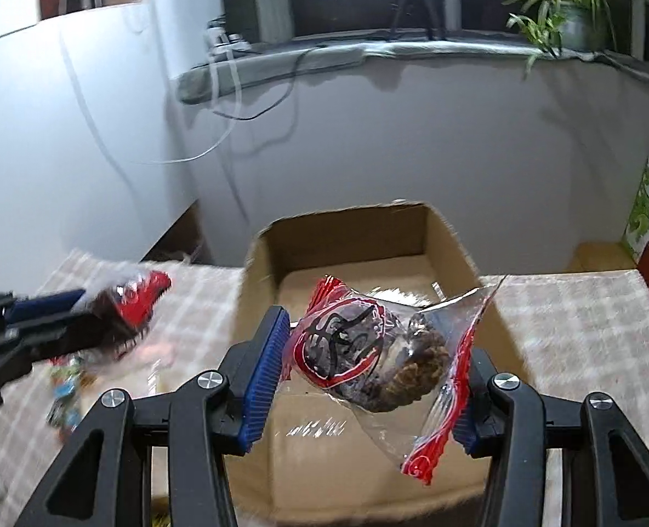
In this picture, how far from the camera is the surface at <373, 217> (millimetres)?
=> Approximately 314 millimetres.
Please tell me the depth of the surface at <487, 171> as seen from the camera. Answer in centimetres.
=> Approximately 60.0 centimetres.
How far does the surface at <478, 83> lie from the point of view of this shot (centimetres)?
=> Approximately 49.7 centimetres.
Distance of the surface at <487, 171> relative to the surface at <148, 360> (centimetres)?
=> Approximately 64.5 centimetres.
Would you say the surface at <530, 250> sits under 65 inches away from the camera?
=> Yes.
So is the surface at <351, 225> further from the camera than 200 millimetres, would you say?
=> Yes.
